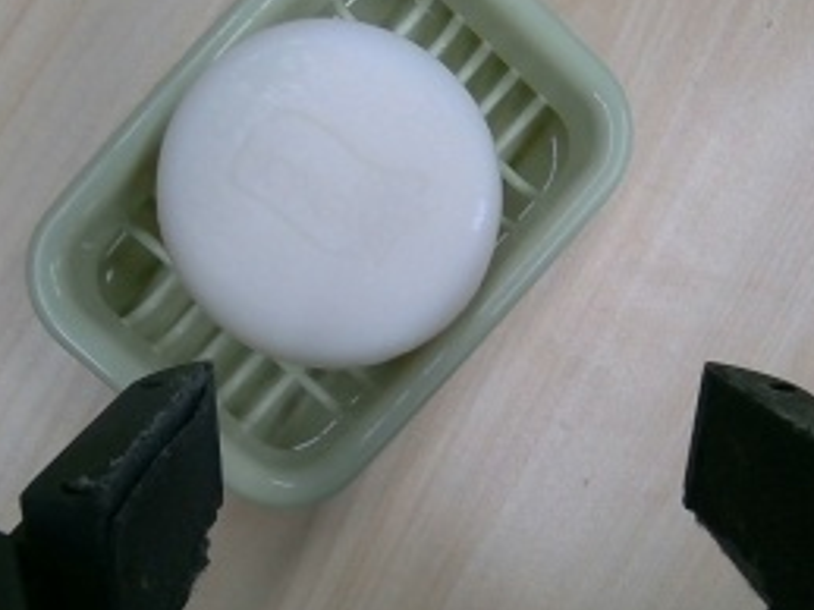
**Question:** Is it true that the part of the green dish at <573, 158> is anywhere but the right half of the image?
**Answer:** no

**Question:** Would a gripper nudging the green dish at <573, 158> straight to the image's vertical midline push it left or right?
**Answer:** left

